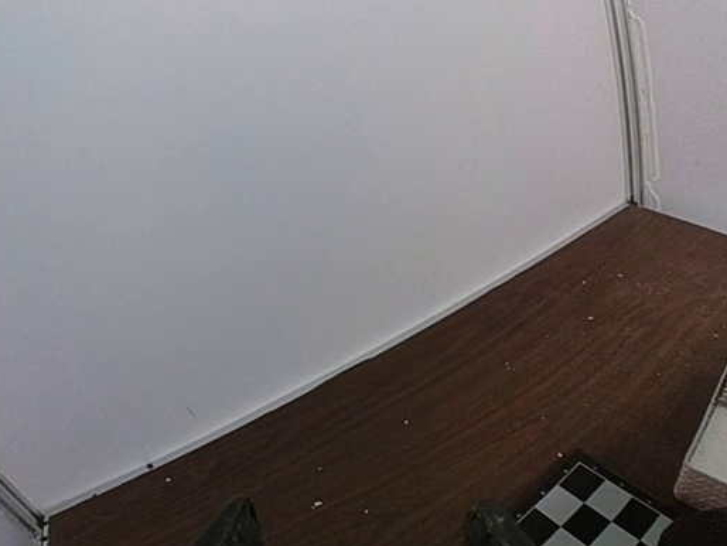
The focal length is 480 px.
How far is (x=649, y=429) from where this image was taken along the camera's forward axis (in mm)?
407

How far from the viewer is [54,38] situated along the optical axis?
0.381 m

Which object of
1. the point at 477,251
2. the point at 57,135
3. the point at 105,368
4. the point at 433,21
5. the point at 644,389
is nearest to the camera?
the point at 57,135

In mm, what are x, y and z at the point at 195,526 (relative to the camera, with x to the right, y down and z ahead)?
(-186, 283, 457)

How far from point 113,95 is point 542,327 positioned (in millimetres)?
587

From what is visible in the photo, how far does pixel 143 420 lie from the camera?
55.7cm

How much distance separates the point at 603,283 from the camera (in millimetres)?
636

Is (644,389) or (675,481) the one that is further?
(644,389)

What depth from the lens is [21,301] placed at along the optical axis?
1.464ft

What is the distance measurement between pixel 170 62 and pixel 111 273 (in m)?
0.242

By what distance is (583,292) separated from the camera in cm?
63.5

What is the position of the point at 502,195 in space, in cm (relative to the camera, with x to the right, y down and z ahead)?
(21.3, -11.8, 70.1)

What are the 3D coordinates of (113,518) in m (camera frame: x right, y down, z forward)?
(-0.311, 0.307, 0.485)

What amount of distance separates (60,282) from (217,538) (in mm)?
502

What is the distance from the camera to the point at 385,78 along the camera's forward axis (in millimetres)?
561

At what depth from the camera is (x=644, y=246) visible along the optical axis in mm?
682

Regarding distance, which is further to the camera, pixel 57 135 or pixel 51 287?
pixel 51 287

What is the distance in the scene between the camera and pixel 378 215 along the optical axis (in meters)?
0.618

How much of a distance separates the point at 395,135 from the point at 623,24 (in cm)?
51.4

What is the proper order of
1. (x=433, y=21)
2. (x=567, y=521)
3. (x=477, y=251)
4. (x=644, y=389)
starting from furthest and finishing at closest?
(x=477, y=251) → (x=433, y=21) → (x=644, y=389) → (x=567, y=521)

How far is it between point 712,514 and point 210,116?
53.1cm

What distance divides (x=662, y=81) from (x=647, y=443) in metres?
0.645

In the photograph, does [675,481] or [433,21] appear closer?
[675,481]
